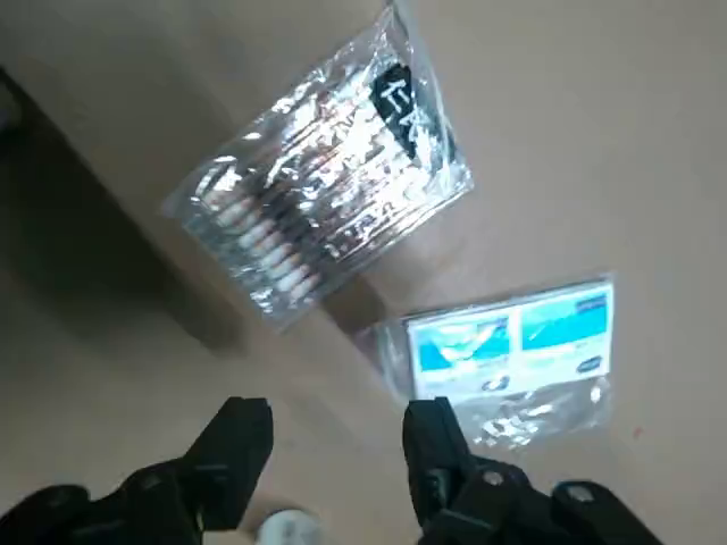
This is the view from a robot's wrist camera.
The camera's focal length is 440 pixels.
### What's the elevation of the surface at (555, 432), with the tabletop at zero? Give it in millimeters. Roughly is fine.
Approx. 0 millimeters.

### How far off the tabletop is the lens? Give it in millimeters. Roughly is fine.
Approx. 183 millimeters.

